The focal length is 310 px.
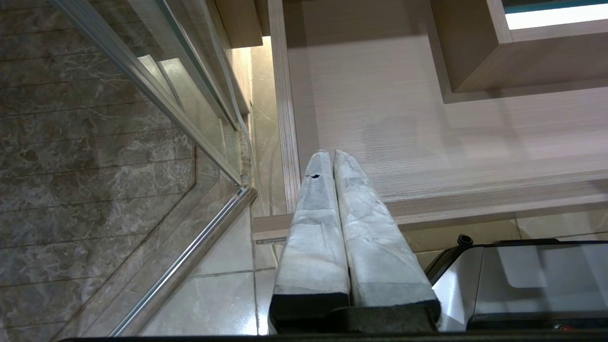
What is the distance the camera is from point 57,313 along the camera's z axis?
581mm

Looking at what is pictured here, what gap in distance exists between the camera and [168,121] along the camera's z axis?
686 mm

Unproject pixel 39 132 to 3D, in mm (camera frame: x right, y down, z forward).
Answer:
(-567, -99, 676)

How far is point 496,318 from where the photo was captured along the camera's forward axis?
395 mm

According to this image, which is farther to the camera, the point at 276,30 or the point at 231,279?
the point at 231,279

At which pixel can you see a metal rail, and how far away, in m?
(184, 256), 0.593 m

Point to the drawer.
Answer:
(403, 123)

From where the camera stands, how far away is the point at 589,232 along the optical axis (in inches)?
25.17

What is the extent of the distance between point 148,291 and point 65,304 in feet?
0.52

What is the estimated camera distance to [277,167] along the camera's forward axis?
26.99 inches

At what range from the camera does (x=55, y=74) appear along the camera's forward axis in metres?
0.71

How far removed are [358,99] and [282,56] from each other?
6.28 inches

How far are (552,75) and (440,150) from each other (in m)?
0.19

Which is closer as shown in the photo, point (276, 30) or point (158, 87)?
point (158, 87)

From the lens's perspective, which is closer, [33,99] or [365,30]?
[365,30]

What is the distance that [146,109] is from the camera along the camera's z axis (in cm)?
69.0

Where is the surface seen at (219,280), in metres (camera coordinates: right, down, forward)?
(-0.161, 0.202, 0.613)

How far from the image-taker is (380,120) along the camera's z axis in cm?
44.8

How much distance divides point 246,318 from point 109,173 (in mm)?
409
